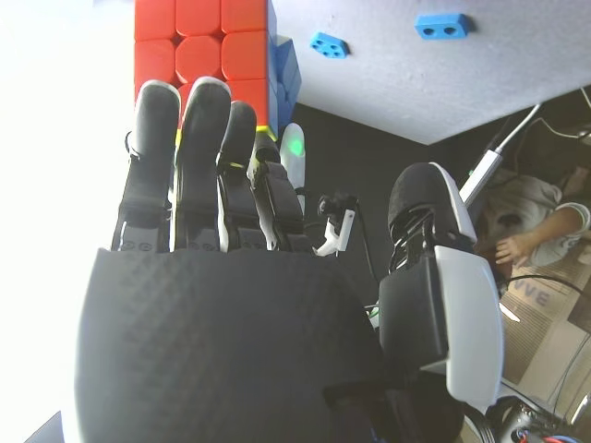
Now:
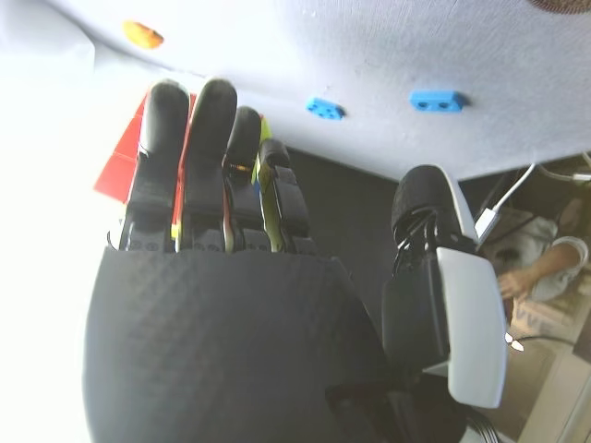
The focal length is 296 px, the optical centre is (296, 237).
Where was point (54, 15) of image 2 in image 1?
out of view
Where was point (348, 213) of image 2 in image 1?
[351, 168]
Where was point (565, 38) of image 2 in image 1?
out of view
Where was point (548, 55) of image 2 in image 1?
out of view
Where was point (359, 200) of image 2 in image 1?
[363, 155]
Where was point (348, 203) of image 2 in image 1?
[352, 158]
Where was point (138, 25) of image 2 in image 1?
out of view
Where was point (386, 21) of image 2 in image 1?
out of view
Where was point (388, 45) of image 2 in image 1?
out of view
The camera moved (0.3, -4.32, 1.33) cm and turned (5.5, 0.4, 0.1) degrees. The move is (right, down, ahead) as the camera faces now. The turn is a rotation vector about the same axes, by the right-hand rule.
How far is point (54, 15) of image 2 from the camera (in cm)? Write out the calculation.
Match in image 1: out of view, so can't triangulate
Depth by eye: about 26.0 cm
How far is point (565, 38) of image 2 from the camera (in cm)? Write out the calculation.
Match in image 1: out of view, so can't triangulate
Depth by eye: about 14.9 cm
